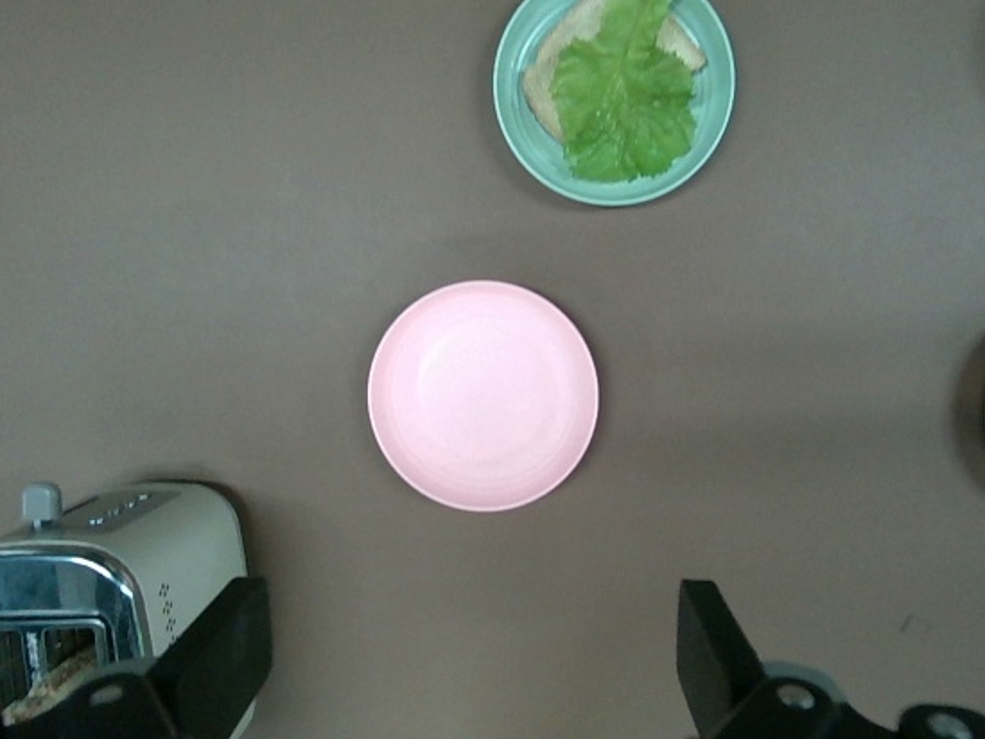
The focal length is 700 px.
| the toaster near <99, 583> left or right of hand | left |
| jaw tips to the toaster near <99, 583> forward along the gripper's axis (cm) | 29 |
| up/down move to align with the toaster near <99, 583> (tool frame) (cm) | 12 down |
